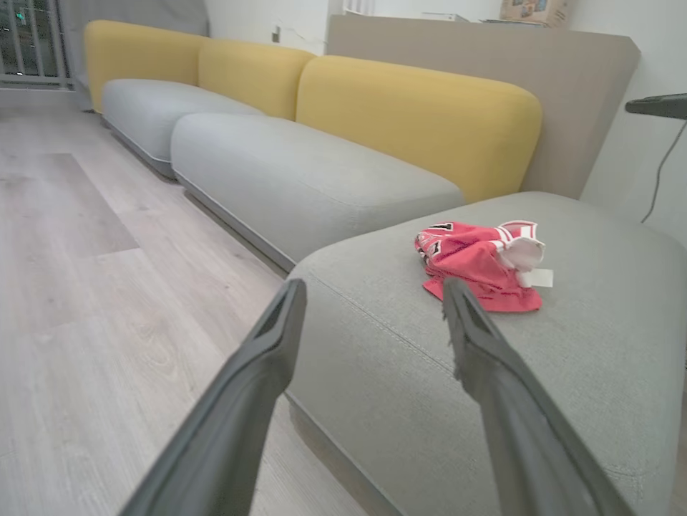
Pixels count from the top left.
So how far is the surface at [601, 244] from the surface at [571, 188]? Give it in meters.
0.521 meters
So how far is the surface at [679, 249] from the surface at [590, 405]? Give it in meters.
0.865 meters
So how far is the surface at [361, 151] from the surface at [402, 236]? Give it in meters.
0.715 meters
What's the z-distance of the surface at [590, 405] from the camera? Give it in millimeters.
340 millimeters
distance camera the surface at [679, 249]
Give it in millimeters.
852 millimeters
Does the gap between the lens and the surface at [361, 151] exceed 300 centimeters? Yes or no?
no
